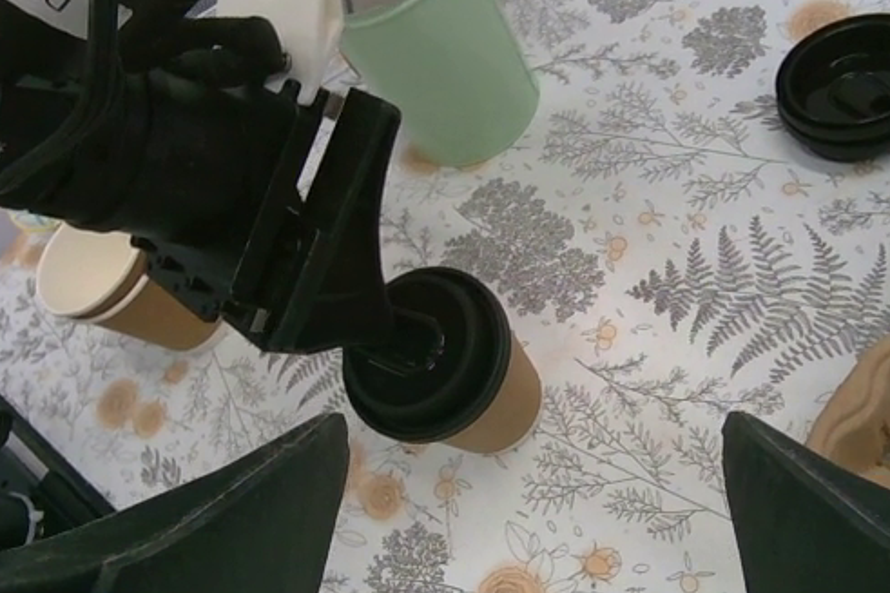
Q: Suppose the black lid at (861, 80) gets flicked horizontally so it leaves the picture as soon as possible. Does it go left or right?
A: Right.
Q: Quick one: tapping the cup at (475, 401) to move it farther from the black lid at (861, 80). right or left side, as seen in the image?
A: Right.
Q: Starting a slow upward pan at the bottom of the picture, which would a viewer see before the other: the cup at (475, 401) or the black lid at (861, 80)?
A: The cup.
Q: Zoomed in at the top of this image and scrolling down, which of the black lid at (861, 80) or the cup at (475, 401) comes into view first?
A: The black lid.
